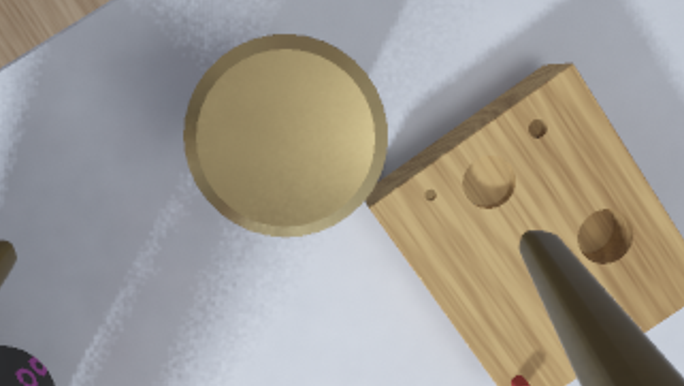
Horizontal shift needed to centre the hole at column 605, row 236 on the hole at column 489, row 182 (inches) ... 2.4 in
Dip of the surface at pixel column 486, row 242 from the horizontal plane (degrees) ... 0°
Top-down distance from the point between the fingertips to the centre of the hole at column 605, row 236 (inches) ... 6.0 in
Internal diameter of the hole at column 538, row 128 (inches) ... 0.3 in
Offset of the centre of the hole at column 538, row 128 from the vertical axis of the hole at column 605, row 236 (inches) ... 2.4 in
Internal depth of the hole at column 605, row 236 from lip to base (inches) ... 0.6 in
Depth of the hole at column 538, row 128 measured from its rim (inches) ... 0.2 in
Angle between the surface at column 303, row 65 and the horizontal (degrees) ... 1°
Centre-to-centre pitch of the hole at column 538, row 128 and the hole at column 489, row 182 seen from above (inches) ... 1.3 in
